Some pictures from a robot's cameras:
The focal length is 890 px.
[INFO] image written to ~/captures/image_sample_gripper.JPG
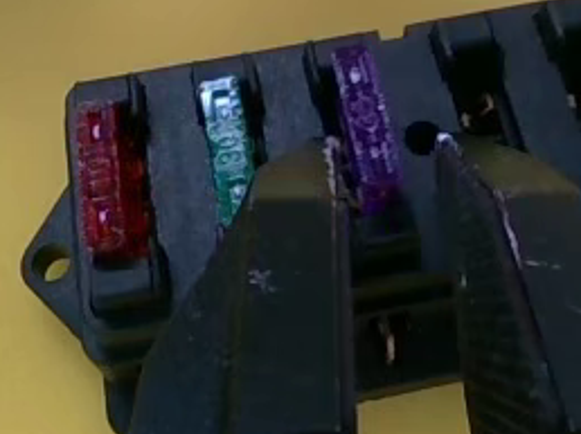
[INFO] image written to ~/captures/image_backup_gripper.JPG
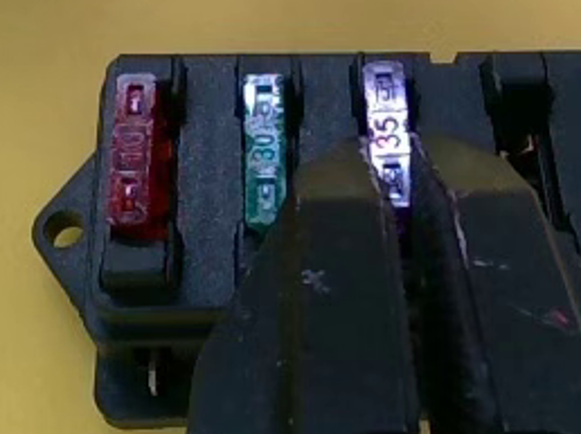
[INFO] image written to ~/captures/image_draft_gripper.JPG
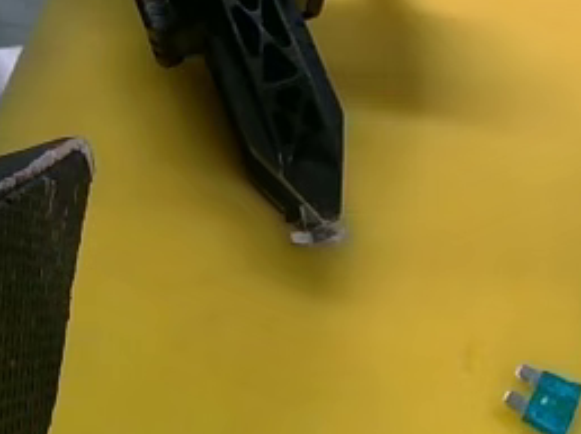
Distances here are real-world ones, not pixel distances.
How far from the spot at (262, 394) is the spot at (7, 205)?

roughly 7.1 inches

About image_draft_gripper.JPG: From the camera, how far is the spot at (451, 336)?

roughly 10.4 inches

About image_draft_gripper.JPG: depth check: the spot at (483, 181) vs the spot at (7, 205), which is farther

the spot at (483, 181)

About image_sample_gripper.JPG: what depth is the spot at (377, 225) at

roughly 4.4 inches

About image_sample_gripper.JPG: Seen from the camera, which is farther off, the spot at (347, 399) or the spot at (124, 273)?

the spot at (124, 273)

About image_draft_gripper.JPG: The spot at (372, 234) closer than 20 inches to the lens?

yes

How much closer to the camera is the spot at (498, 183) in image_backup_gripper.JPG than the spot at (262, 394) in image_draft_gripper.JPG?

6.5 inches

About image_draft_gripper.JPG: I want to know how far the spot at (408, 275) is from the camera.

roughly 10.8 inches

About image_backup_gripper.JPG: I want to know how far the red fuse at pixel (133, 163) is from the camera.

roughly 4.3 inches

